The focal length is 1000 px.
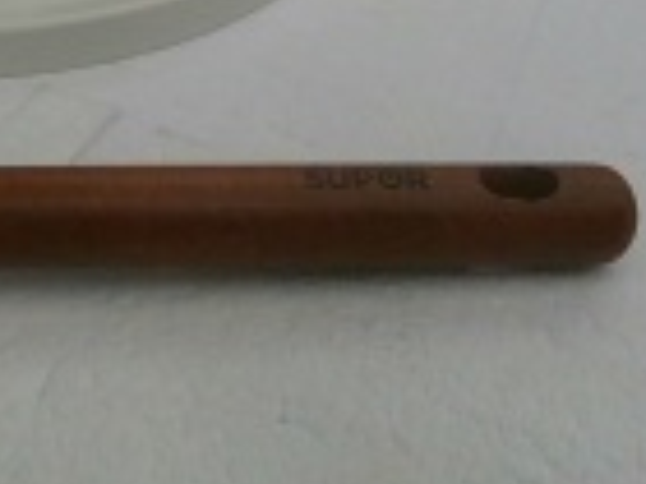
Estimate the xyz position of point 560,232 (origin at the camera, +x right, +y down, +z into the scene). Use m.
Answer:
(0.040, -0.002, 0.177)

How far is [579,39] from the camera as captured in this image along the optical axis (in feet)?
0.808

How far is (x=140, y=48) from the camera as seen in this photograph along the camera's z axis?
0.222 m

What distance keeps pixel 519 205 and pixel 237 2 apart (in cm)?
9.7

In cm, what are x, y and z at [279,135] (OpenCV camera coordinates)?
(-0.9, -2.2, 20.7)

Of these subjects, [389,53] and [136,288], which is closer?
[136,288]

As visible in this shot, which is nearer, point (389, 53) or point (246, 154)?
point (246, 154)

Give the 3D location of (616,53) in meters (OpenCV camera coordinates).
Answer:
(0.068, -0.045, 0.243)

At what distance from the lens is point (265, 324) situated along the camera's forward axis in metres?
0.168

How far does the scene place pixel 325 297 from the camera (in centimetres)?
17.4

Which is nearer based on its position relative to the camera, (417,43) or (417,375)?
(417,375)

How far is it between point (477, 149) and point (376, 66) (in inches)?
1.35

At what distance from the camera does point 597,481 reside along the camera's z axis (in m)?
0.153

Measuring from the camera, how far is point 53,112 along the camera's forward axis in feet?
0.672

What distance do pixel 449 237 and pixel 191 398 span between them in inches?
2.01

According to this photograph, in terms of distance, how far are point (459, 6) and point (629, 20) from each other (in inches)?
1.66

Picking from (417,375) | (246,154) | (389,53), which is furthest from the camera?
(389,53)

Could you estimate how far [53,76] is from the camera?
0.215 metres

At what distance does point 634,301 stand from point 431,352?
39 millimetres

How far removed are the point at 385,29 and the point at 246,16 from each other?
34 mm

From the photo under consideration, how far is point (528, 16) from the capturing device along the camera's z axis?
0.253m

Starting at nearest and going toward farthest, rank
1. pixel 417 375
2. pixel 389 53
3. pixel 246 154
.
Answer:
pixel 417 375 < pixel 246 154 < pixel 389 53

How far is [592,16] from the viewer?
256 mm
